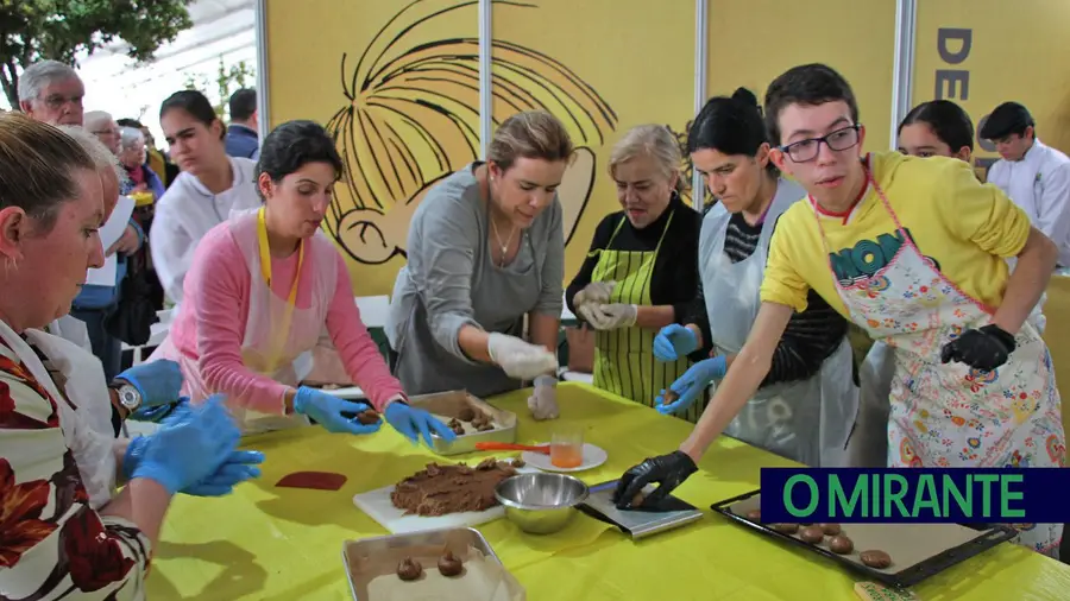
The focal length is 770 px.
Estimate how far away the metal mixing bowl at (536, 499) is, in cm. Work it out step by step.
Opposite edges: (495, 493), (588, 493)
True size ≈ 18.6 cm
Size in pixels = 588 − 495 = 93 px
Depth = focal length × true size / size in pixels = 770 × 18.6 / 93 = 154.0 cm
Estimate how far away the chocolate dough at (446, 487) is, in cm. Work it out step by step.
Opposite edges: (398, 481), (517, 473)
True size ≈ 24.7 cm
Size in pixels = √((517 − 398)² + (481 − 473)²) = 119 px
Depth = focal length × true size / size in pixels = 770 × 24.7 / 119 = 159.8 cm
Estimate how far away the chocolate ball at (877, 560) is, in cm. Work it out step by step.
Opposite edges: (860, 559), (891, 559)
True size ≈ 5.2 cm
Size in pixels = 891 − 860 = 31 px
Depth = focal length × true size / size in pixels = 770 × 5.2 / 31 = 129.2 cm
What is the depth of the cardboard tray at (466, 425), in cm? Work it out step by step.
Opposite edges: (409, 397), (515, 440)
True size ≈ 30.7 cm
Size in pixels = √((515 − 409)² + (440 − 397)²) = 114 px
Depth = focal length × true size / size in pixels = 770 × 30.7 / 114 = 207.4 cm
